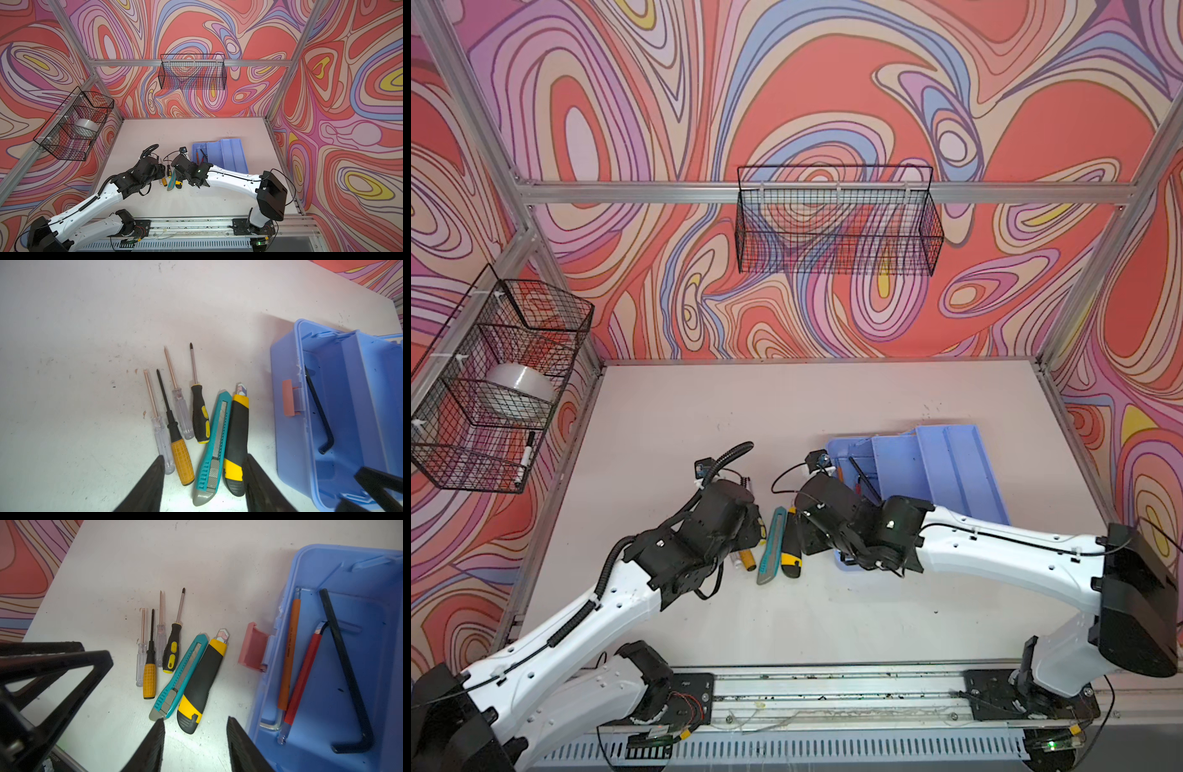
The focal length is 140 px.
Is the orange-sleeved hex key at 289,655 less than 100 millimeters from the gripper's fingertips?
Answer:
no
